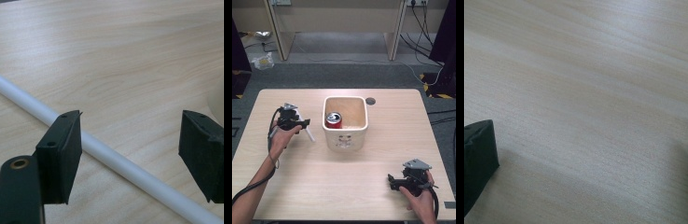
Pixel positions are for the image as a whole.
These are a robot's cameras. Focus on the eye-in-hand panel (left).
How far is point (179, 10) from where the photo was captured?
10.46 inches

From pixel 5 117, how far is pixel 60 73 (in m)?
0.062

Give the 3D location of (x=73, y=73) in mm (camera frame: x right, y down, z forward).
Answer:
(-37, -37, 192)

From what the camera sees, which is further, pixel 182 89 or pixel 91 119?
pixel 182 89

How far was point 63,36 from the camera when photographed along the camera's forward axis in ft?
0.719

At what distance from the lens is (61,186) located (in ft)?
0.238

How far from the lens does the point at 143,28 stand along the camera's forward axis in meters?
0.238

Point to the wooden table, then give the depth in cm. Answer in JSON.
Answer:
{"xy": [119, 51], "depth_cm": 21.3}

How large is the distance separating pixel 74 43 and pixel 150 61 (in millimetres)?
83

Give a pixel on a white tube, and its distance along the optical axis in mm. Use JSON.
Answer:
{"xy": [102, 152], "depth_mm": 144}

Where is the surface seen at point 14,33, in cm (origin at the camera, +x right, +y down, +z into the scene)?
(-10.4, -8.3, 21.5)

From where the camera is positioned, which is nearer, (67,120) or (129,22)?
(67,120)

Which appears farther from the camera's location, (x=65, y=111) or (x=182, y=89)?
(x=182, y=89)

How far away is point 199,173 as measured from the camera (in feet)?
0.278

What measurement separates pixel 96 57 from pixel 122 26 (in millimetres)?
61

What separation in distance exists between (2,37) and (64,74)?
3.32 inches

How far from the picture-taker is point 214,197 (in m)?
0.075

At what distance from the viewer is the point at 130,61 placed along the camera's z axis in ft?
0.676

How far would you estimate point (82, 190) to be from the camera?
137 mm
